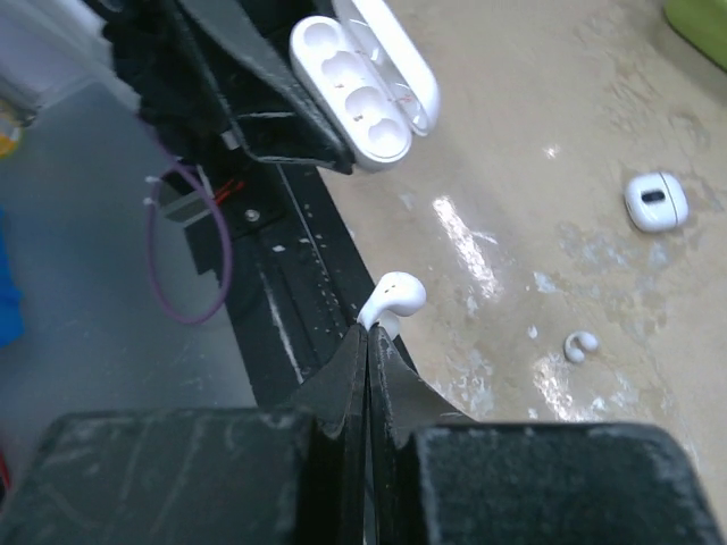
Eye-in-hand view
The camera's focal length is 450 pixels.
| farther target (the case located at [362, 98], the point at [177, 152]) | The point at [177, 152] |
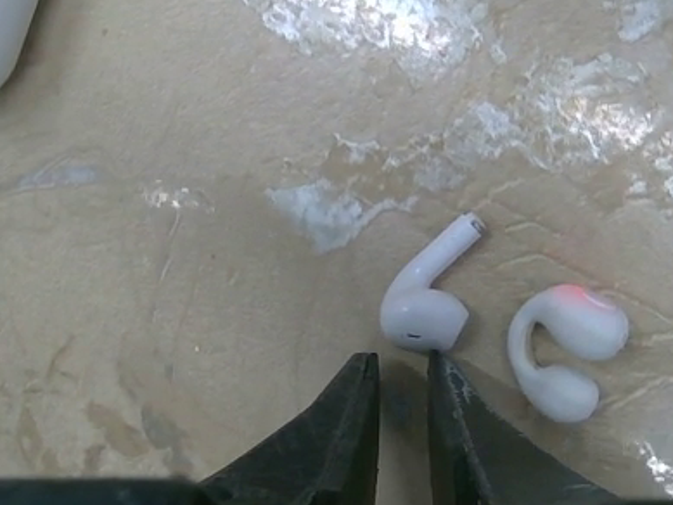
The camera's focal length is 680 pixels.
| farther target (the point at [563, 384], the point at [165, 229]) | The point at [165, 229] |
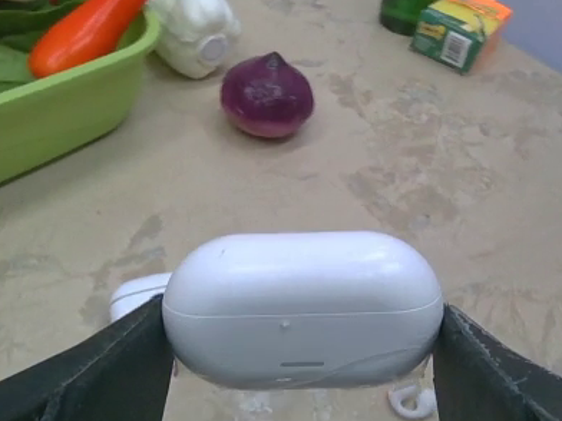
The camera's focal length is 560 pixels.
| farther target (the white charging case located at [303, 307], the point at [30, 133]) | The point at [30, 133] |
